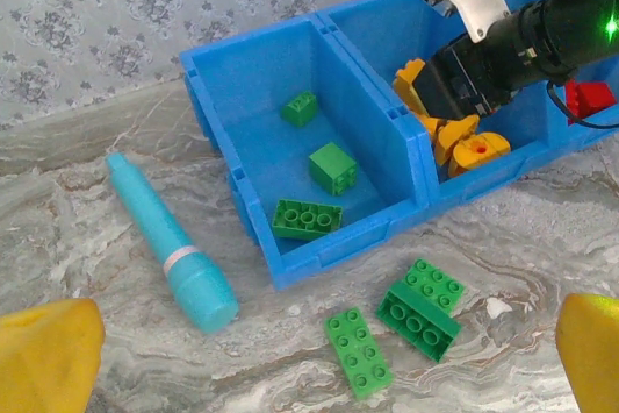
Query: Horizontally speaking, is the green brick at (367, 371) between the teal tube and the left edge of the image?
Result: no
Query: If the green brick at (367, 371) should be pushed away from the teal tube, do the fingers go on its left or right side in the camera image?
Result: left
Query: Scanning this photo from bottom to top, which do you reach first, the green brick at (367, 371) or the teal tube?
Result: the green brick
